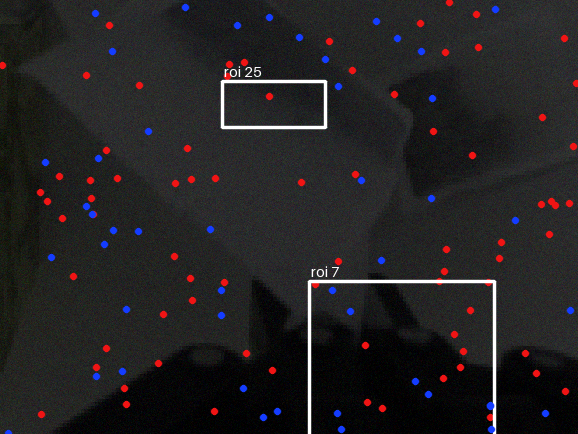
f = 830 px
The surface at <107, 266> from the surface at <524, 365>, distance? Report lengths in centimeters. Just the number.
26.5
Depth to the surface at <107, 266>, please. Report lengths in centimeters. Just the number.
36.7
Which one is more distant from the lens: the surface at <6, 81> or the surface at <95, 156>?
surface at <95, 156>
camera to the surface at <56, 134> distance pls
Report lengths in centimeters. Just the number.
33.5
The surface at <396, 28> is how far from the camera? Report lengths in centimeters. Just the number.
33.2
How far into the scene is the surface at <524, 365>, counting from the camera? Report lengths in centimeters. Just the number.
13.0
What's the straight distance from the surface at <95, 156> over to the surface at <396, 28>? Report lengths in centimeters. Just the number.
13.3
